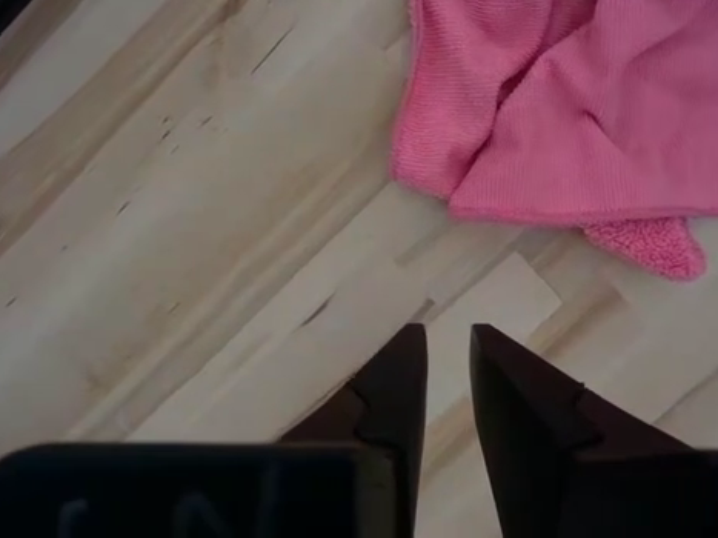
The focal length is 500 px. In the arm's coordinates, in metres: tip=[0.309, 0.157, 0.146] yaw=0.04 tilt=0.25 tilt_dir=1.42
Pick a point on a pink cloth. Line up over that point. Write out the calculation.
Pink cloth: at (597, 117)
Spot straight below the gripper: (413, 270)
Gap right in the picture ≈ 0.084 m
Gap up in the picture ≈ 0.075 m
Picture right, in the arm's axes = (cos(yaw), sin(yaw)) = (cos(0.04), sin(0.04)) = (0.999, 0.040)
Picture up, in the arm's axes = (-sin(yaw), cos(yaw)) = (-0.040, 0.999)
Move = gap right × picture right + gap up × picture up = 0.084 × (0.999, 0.040) + 0.075 × (-0.040, 0.999) = (0.081, 0.078) m
Goal = tip + move = (0.309, 0.157) + (0.081, 0.078) = (0.390, 0.235) m
Distance to move = √(0.081² + 0.078²) = 0.112 m
Lined up before the move (within 0.02 m)? 0.112 ≥ 0.02, so no
